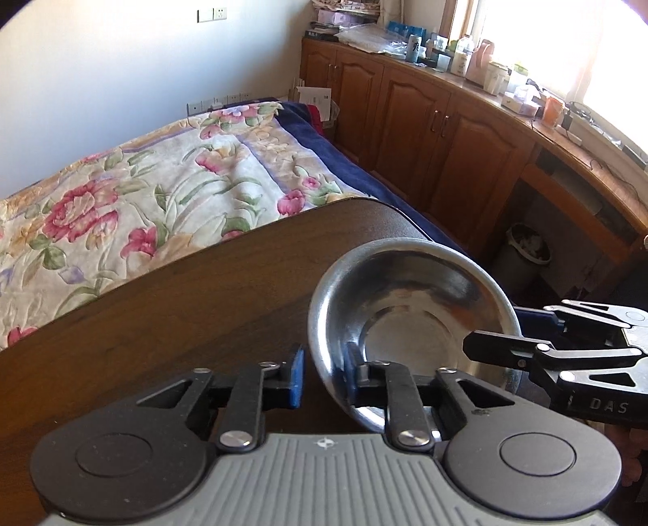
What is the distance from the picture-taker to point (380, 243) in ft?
0.616

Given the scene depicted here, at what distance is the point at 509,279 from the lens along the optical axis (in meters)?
1.210

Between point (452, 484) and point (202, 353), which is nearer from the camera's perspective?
point (452, 484)

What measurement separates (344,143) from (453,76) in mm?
765

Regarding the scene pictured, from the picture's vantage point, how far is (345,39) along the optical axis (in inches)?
48.44

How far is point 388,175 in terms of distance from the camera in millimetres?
1454

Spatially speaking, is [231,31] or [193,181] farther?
[231,31]

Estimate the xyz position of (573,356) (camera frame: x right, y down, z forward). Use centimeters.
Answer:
(12.2, 3.8, 10.8)

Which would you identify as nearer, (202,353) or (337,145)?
(202,353)

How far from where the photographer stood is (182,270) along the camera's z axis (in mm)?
210

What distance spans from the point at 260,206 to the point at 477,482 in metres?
0.702

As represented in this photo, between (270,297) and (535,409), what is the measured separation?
176mm

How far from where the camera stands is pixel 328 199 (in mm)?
725

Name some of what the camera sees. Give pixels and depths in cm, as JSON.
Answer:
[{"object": "waste bin", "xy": [527, 255], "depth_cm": 111.3}, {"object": "steel bowl", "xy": [409, 308], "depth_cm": 20.2}, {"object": "dark wooden table", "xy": [162, 324], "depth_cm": 18.2}, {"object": "floral quilt", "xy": [142, 194], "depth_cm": 68.0}]

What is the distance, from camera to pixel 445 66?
3.593 feet

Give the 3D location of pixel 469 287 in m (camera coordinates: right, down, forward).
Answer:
(0.096, 0.005, 0.186)

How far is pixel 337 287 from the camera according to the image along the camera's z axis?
170mm

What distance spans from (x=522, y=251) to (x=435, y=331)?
1.229 meters
